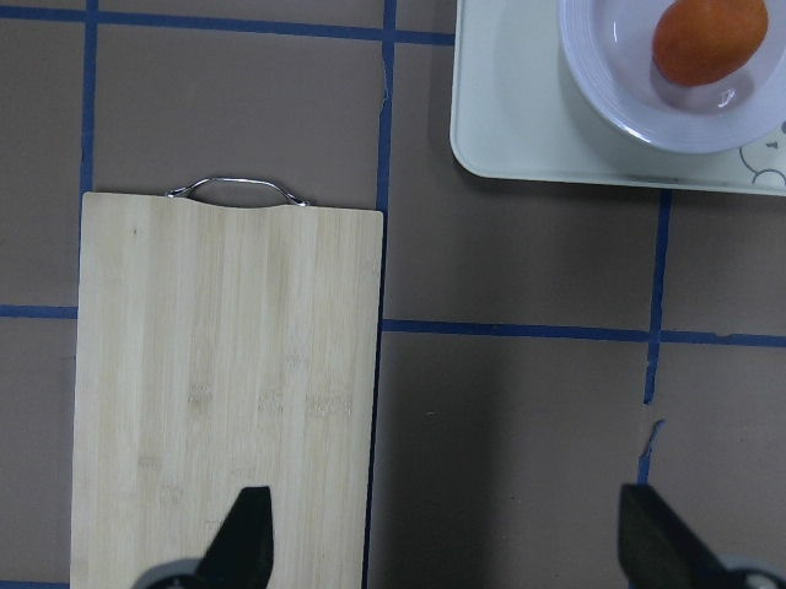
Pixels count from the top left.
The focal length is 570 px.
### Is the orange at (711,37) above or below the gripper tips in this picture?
The orange at (711,37) appears above the gripper tips in the picture.

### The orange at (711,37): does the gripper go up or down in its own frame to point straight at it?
Move up.

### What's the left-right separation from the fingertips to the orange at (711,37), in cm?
20.8cm to the right, roughly.

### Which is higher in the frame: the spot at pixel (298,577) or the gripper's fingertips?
In the frame, the gripper's fingertips appear higher than the spot at pixel (298,577).

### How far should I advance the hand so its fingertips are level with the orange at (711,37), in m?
That'd be 0.266m.

